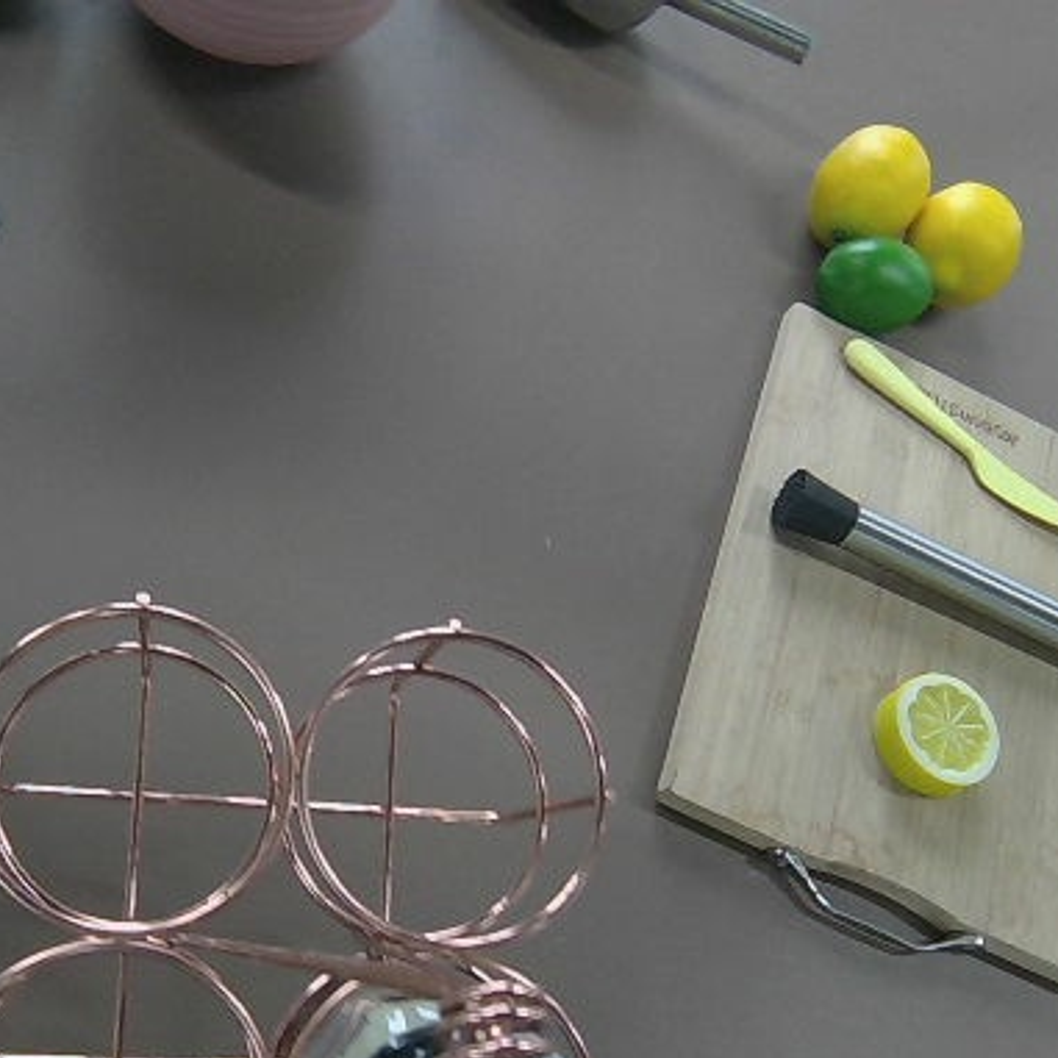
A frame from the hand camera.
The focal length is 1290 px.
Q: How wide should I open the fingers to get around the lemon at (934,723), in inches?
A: 2.2 inches
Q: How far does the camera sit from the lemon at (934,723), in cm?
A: 59.2 centimeters
